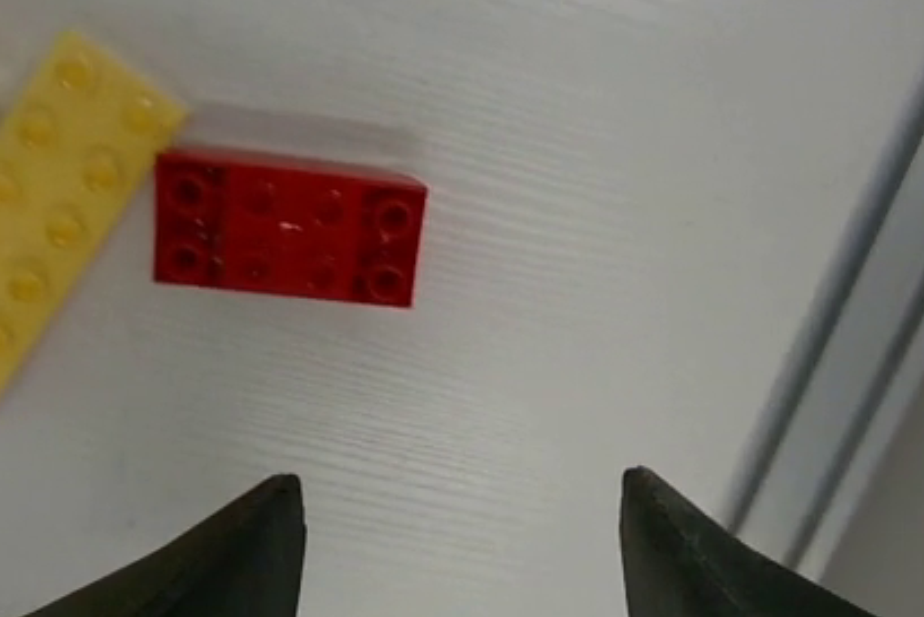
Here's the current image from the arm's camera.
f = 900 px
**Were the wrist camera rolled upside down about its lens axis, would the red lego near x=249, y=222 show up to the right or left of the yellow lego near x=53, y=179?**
left

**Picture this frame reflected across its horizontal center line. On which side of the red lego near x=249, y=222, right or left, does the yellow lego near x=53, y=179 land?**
left

